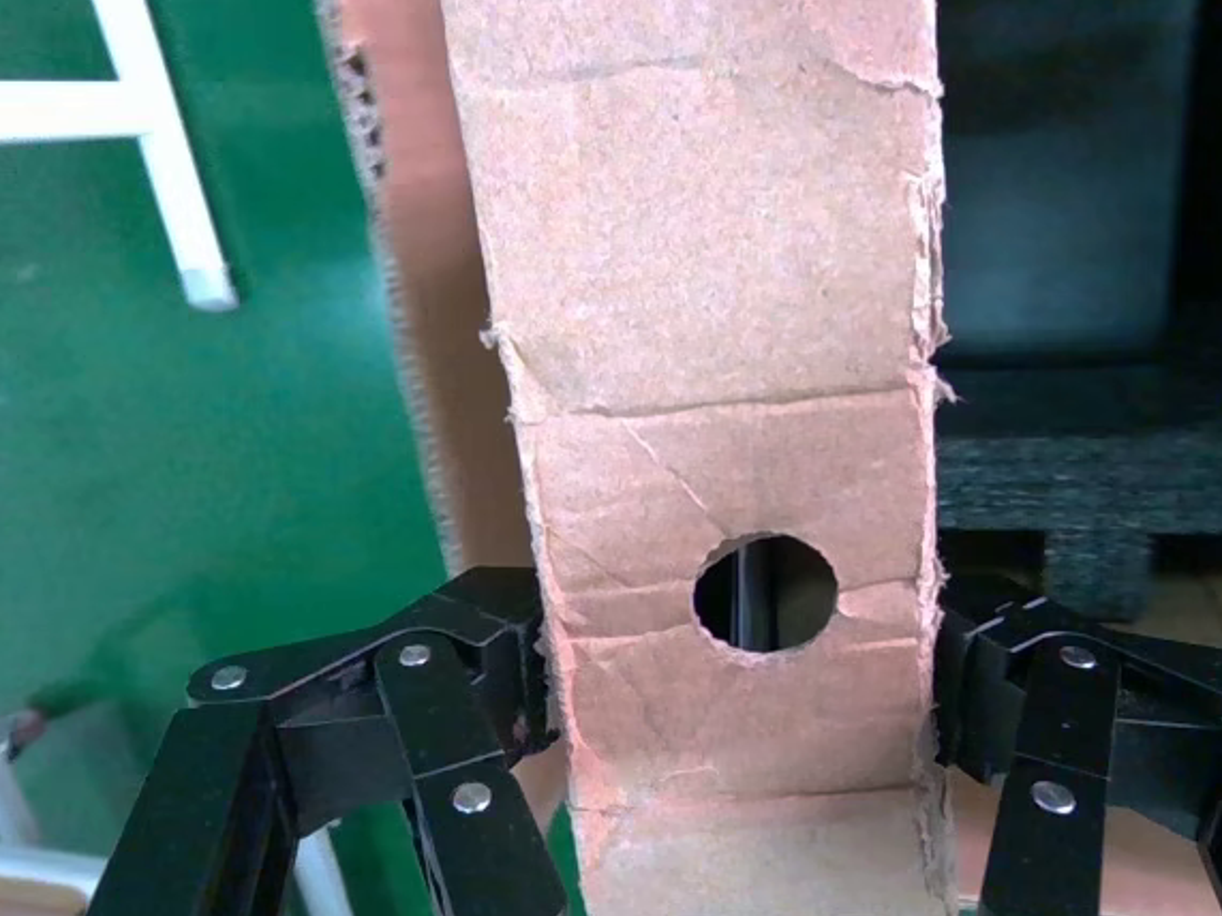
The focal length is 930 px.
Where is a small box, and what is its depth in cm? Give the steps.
Position in the image: (718, 409)
Edge pixels: (521, 462), (934, 454)
Apparent size = sqrt((934 - 521)^2 + (462 - 454)^2) = 413 px
Physical size ≈ 5.2 cm
Depth = focal length * physical size / apparent size = 930 * 5.2 / 413 = 11.7 cm
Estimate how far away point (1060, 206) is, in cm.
38.9
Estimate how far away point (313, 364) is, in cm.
122.0
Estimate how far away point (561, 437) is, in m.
0.118
